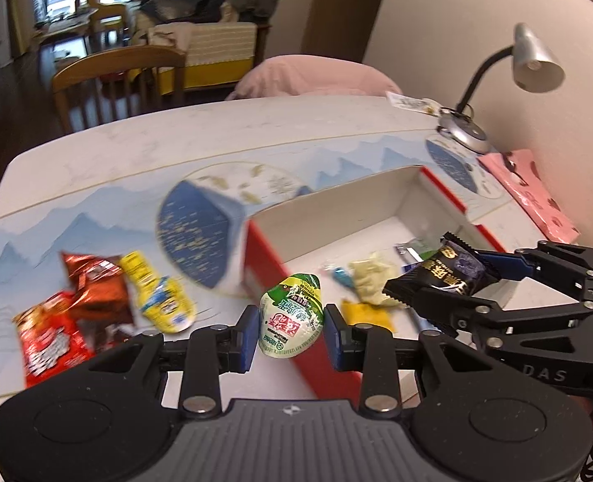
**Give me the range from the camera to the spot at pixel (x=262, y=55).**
184.3 centimeters.

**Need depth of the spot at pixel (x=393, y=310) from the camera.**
36.5 centimeters.

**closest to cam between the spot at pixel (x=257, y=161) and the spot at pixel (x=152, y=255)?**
The spot at pixel (x=152, y=255).

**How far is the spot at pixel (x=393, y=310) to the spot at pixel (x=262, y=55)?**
203.0 centimeters.

